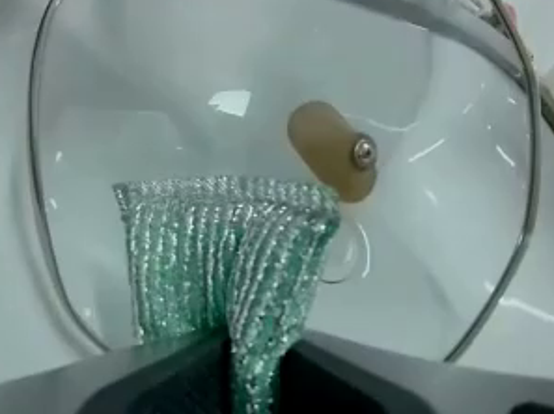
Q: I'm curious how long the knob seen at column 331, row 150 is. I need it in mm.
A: Around 67 mm long.
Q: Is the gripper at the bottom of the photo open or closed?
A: The gripper is closed on an item.
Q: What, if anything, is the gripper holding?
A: The gripper is holding a shiny green and silver scouring pad.
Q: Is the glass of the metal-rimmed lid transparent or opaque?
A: Transparent
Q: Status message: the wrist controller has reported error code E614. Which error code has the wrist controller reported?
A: The wrist controller has reported error code E614.
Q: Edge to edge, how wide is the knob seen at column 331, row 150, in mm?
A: Just about 36 mm.
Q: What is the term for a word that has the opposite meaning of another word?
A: An antonym
